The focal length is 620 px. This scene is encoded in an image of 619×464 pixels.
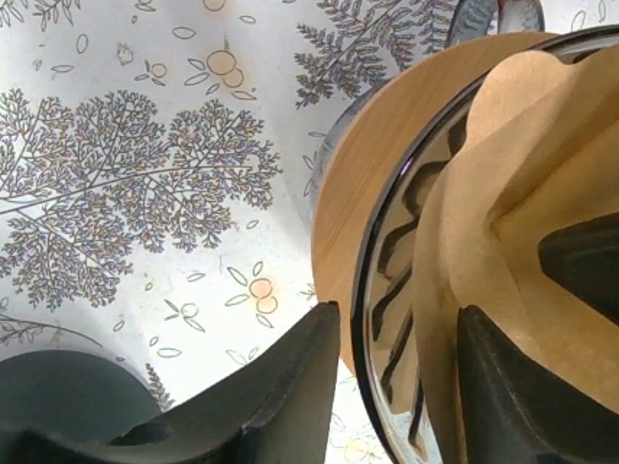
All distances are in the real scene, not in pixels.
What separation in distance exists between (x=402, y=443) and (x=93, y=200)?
0.178 meters

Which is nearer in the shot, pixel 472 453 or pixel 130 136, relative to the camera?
pixel 472 453

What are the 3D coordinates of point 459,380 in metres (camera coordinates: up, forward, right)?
(-0.033, 0.136, 0.034)

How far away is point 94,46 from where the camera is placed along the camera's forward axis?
0.845 ft

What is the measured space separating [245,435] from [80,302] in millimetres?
219

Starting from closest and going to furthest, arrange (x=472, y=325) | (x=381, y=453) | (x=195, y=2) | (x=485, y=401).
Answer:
1. (x=485, y=401)
2. (x=472, y=325)
3. (x=195, y=2)
4. (x=381, y=453)

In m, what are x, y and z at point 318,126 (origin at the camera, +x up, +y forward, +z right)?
(0.045, 0.267, 0.005)

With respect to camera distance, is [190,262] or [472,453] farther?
[190,262]

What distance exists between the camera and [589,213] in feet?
0.435

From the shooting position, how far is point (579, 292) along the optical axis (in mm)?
137

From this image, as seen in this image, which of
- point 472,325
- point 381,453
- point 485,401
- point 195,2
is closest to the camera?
point 485,401

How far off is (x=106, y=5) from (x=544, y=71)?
0.193 meters

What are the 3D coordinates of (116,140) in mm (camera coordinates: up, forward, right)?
(36, 264, -76)

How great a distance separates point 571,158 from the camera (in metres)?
0.128

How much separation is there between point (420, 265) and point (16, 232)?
19.6 cm

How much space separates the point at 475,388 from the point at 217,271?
0.182 metres

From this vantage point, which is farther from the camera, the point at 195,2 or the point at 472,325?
the point at 195,2

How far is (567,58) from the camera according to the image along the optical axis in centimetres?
12.2

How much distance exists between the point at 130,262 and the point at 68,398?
5.8 cm

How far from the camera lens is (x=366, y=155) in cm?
16.3

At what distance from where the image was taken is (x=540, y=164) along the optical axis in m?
0.128

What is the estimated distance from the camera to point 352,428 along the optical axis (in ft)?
0.959

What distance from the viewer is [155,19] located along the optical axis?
0.257 meters
